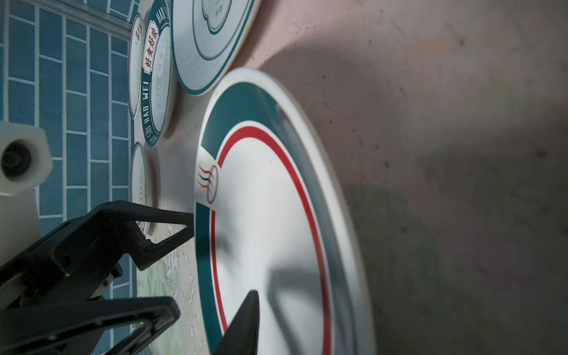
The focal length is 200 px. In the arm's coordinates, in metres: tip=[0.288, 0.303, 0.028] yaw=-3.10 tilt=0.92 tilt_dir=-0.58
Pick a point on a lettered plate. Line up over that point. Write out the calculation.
Lettered plate: at (251, 142)
Where the gripper would land: (294, 293)
Offset right in the image ~ -0.020 m
Offset up in the image ~ 0.071 m
Image right, in the arm's axes = (cos(yaw), sin(yaw)) = (cos(-3.10), sin(-3.10)) = (-0.999, -0.042)
Image up, in the arm's axes = (-sin(yaw), cos(yaw)) = (0.042, -0.999)
Move = offset right * image right + offset up * image up = -0.020 * (-0.999, -0.042) + 0.071 * (0.042, -0.999) = (0.023, -0.070) m
New position = tip + move = (0.288, 0.303) + (0.023, -0.070) = (0.311, 0.233) m
Distance to move = sqrt(0.023**2 + (-0.070)**2) = 0.074 m
Already lined up (within 0.02 m)? 0.074 >= 0.02, so no
